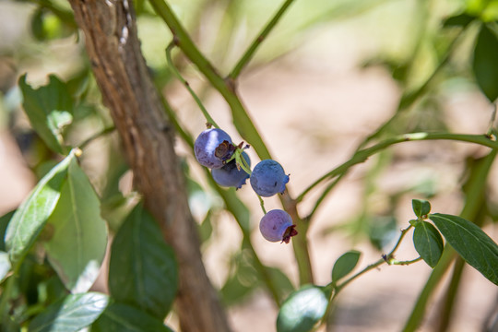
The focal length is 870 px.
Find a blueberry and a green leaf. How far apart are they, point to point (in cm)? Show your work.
Blueberry: at (213, 148), depth ≈ 27.2 cm
Green leaf: at (77, 232), depth ≈ 32.7 cm
Offset across the image ≈ 6.2 cm
Depth offset = 32.7 − 27.2 = 5.5 cm
Distance = √(offset across the image² + depth offset²) = √(6.2² + 5.5²) = 8.3 cm
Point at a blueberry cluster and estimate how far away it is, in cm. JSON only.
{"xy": [238, 174], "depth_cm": 28.7}
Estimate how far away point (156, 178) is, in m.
0.345
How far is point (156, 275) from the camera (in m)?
0.343
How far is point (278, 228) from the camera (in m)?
0.270
